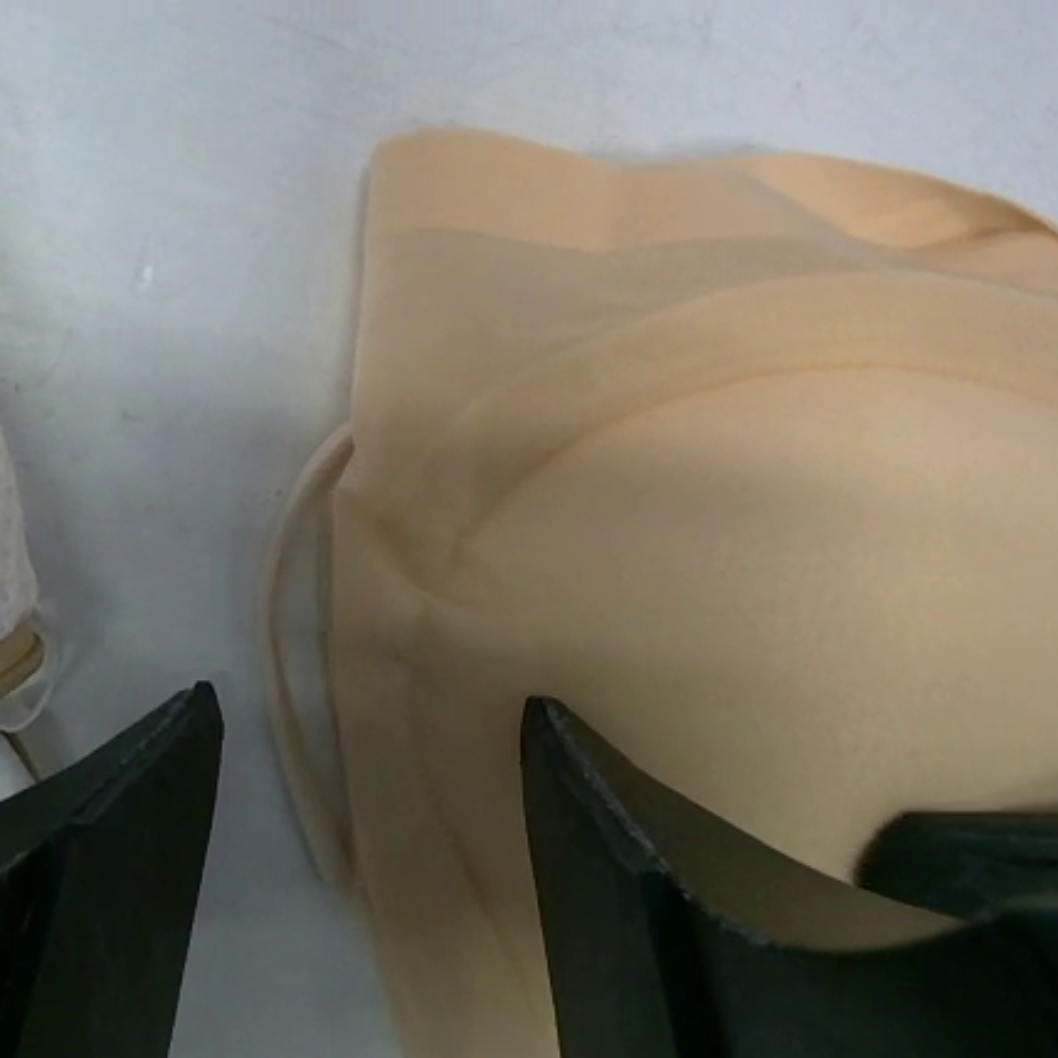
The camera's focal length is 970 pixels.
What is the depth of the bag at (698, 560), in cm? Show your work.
Actual size ≈ 13.7 cm
Endpoints: (462, 135), (860, 850)
Size in pixels = √((860 − 462)² + (850 − 135)²) = 818 px
Distance from the camera = focal length × actual size / size in pixels = 970 × 13.7 / 818 = 16.2 cm
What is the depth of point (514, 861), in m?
0.164
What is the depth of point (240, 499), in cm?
15.8
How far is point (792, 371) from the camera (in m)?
0.157
